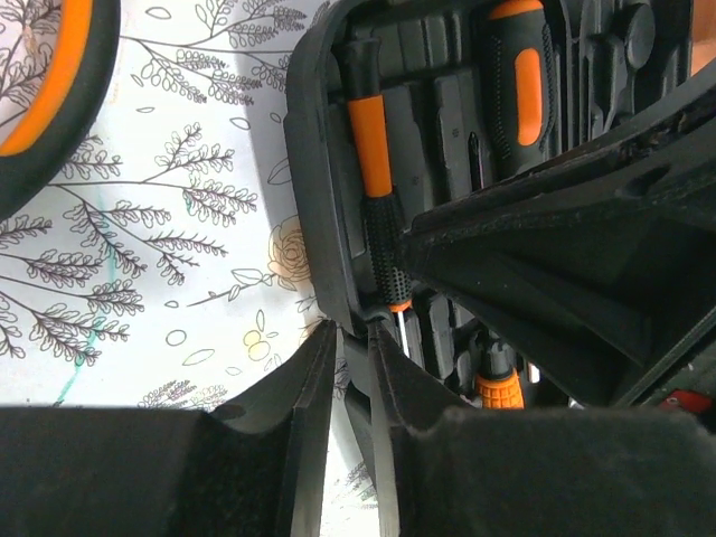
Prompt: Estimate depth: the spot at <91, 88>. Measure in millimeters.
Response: 103

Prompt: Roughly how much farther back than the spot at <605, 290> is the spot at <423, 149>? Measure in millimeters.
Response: 57

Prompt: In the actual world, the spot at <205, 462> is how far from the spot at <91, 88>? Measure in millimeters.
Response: 104

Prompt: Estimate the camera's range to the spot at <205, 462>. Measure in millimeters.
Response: 36

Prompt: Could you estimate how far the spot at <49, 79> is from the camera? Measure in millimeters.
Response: 98

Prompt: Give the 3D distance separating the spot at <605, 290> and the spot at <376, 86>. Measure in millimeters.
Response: 89

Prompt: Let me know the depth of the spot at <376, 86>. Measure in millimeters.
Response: 135

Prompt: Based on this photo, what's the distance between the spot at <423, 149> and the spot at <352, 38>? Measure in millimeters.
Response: 47

